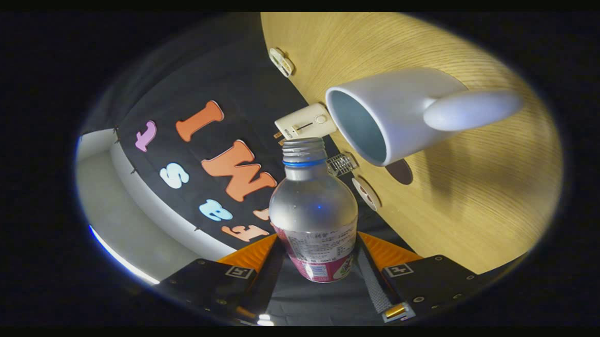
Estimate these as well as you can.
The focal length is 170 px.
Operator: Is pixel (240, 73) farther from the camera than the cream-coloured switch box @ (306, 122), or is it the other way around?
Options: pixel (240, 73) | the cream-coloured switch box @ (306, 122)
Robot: pixel (240, 73)
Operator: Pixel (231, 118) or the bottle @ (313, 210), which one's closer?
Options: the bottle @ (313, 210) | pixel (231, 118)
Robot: the bottle @ (313, 210)
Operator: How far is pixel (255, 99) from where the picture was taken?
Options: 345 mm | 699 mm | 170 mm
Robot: 699 mm
